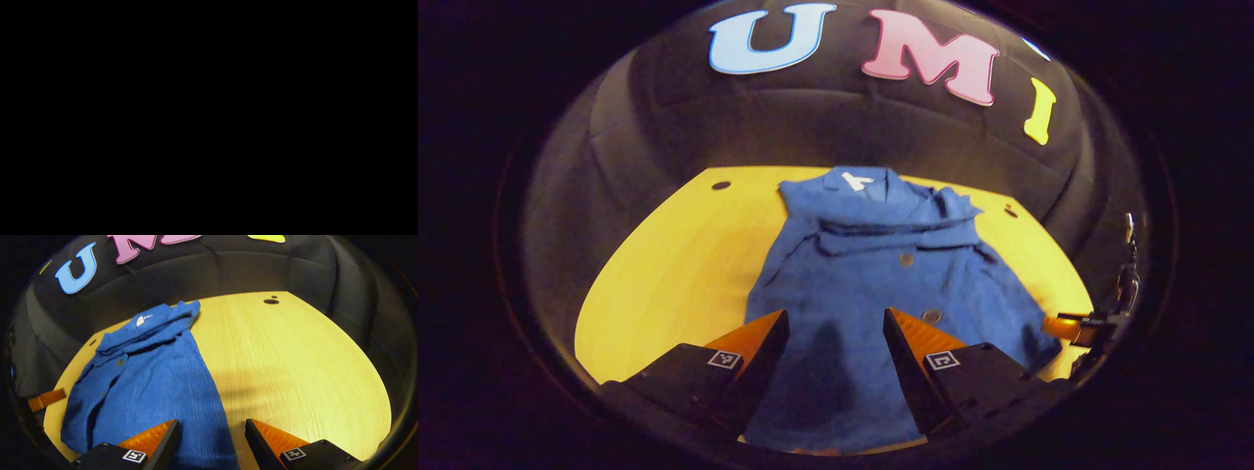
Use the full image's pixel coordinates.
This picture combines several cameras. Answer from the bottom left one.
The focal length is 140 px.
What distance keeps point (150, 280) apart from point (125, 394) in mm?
497

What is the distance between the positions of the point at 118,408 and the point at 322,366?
350mm

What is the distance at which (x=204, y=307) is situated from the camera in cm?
46.4

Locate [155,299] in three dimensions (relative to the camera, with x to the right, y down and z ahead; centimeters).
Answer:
(-22.8, -26.6, 52.9)

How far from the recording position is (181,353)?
9.79 inches

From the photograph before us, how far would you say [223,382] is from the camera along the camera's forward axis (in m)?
0.195

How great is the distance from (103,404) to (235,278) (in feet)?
2.012

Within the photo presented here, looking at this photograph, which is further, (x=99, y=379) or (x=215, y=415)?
(x=99, y=379)

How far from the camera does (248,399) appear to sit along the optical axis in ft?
0.535

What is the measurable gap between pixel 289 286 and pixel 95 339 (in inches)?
39.07

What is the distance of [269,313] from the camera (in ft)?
1.118

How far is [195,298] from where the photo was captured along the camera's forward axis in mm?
543

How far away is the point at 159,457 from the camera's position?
0.062 meters

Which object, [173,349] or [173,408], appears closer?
[173,408]

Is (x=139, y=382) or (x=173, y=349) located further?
(x=173, y=349)

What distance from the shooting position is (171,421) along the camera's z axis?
130mm

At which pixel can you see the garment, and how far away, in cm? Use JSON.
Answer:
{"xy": [147, 388], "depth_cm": 20.3}

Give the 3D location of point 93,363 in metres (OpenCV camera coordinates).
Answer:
(-0.355, 0.024, 0.312)
